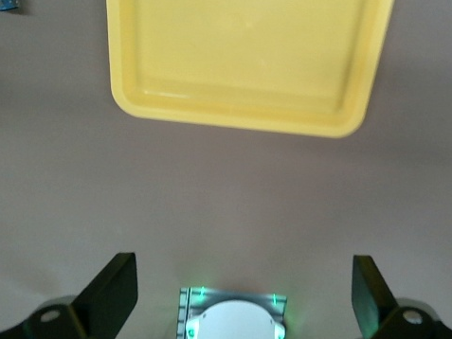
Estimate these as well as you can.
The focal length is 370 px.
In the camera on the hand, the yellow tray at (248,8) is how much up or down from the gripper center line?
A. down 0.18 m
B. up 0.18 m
B
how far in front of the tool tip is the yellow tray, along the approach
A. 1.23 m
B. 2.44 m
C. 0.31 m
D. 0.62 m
C
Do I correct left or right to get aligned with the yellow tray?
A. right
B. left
B
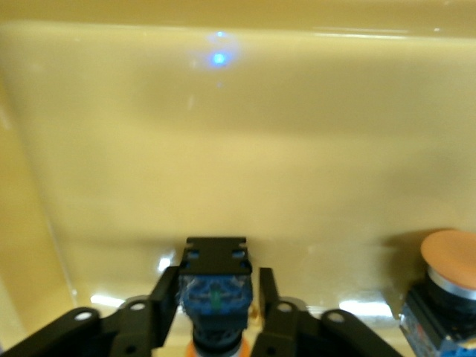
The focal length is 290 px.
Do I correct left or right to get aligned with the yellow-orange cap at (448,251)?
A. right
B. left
A
